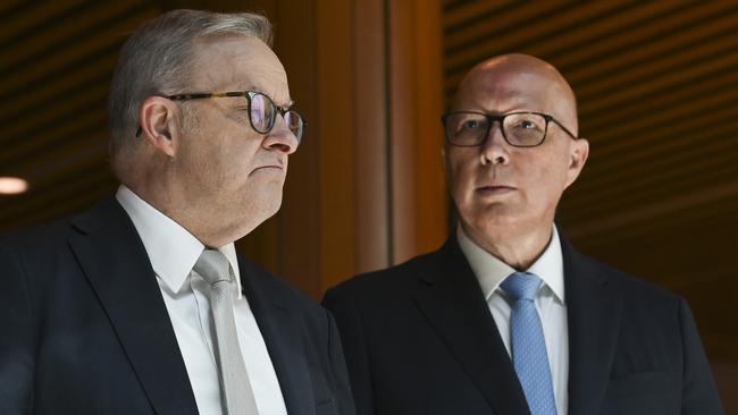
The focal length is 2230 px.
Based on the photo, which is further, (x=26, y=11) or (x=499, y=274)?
(x=26, y=11)

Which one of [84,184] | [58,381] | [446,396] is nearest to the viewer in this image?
[58,381]

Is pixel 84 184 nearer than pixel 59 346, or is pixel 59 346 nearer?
pixel 59 346

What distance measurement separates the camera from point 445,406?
4233mm

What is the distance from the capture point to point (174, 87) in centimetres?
368

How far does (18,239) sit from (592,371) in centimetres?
132

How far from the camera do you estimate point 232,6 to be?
675 centimetres

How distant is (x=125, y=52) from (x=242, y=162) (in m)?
0.31

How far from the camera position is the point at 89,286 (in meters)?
3.38

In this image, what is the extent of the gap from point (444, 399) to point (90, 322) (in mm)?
1114

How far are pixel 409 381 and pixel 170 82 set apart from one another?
92 centimetres

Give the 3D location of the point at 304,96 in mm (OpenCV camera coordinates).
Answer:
(-191, -330, 6638)

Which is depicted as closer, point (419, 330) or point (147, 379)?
point (147, 379)

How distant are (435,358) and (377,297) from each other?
0.23 meters

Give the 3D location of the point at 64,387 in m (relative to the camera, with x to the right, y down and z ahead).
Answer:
(-0.44, 0.26, 3.19)

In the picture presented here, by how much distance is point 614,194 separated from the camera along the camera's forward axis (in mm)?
9060

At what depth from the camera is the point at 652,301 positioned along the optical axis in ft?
15.0

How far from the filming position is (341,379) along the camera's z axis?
3.94m

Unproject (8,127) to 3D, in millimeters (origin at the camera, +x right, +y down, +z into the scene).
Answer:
(-1236, -274, 7646)

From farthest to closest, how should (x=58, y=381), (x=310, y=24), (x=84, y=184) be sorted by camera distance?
(x=84, y=184) → (x=310, y=24) → (x=58, y=381)

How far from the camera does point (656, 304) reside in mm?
4577

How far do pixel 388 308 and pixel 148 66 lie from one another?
98 cm

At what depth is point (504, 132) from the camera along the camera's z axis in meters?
4.54
